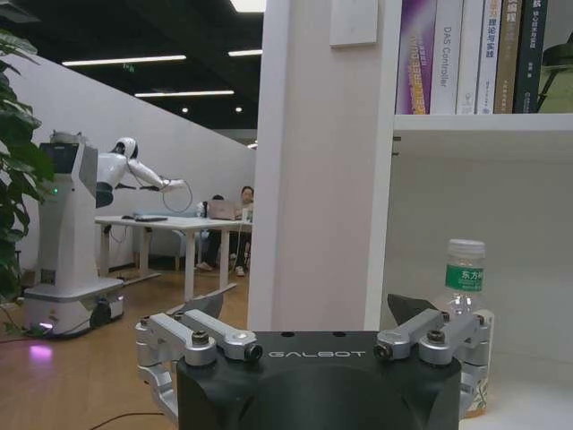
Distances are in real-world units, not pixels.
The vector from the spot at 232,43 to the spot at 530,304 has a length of 616.1 centimeters.
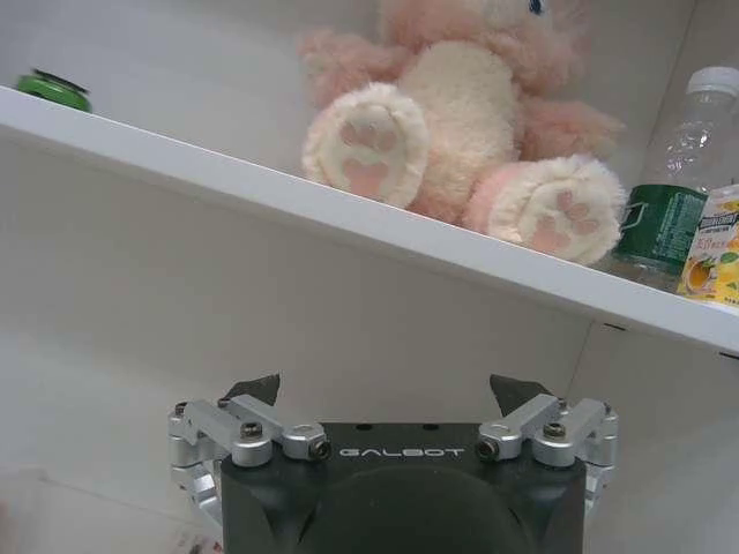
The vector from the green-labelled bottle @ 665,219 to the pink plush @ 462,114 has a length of 16.2 centimeters.
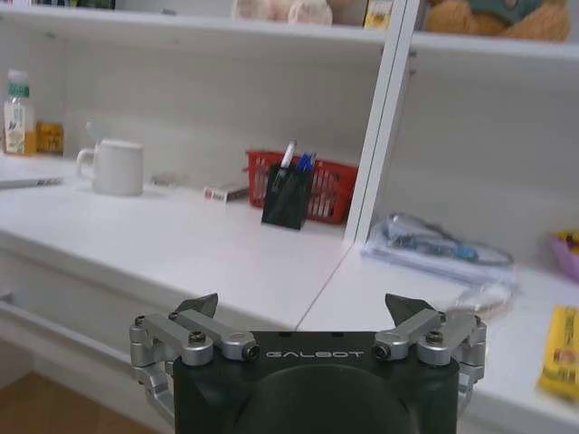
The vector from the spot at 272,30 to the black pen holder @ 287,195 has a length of 28.6 centimeters.
